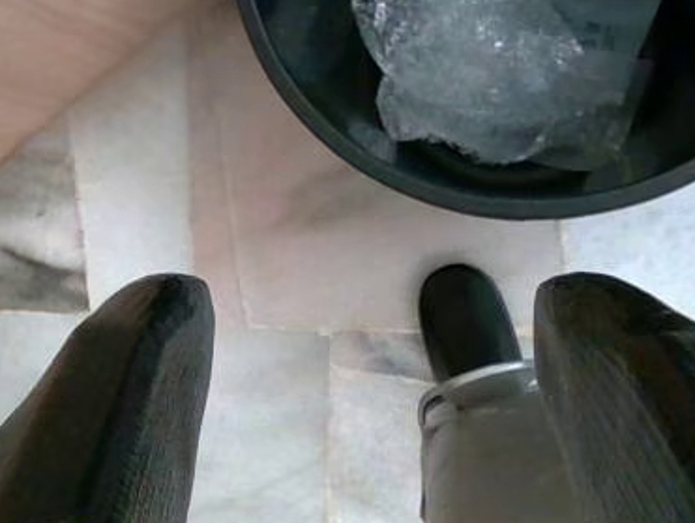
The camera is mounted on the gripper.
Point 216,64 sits 684 millimeters from the camera.
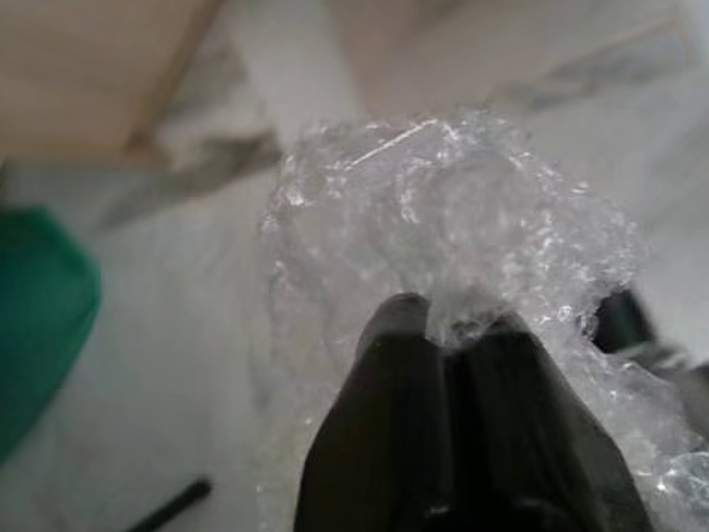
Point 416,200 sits 109 millimeters from the camera.
